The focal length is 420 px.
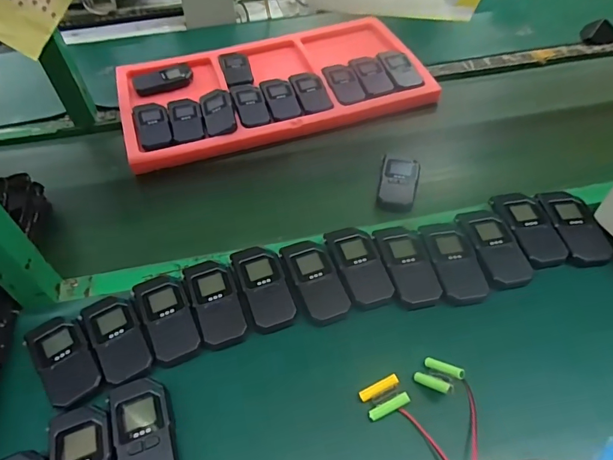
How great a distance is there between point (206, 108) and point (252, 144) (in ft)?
0.36

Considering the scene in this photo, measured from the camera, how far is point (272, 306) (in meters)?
0.51

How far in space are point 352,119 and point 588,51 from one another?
55.3 centimetres

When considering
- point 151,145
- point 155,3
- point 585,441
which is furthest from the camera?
point 155,3

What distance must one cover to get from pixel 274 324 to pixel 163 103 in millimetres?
504

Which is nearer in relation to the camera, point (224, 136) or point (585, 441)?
point (585, 441)

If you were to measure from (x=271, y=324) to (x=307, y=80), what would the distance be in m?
0.50

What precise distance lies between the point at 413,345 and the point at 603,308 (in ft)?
0.74

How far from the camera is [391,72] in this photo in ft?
2.63

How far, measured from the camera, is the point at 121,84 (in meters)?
0.80

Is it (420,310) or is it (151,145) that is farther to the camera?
(151,145)

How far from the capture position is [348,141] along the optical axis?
788 mm

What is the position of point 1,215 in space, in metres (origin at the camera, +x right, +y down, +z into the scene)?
(-0.326, -0.015, 0.441)

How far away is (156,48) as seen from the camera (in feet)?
3.48

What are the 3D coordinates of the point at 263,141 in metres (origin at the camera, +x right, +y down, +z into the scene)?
(-0.076, -0.156, 0.738)

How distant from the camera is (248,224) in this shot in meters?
0.82

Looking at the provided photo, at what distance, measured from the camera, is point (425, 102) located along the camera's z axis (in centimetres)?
78.2

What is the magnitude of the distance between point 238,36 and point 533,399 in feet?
3.22

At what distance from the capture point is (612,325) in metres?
0.48

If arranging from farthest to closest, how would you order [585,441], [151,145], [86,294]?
1. [151,145]
2. [86,294]
3. [585,441]

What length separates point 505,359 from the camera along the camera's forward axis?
0.47m

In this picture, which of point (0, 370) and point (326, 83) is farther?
point (326, 83)

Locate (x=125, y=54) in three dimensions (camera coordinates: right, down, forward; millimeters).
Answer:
(-459, -442, 1051)
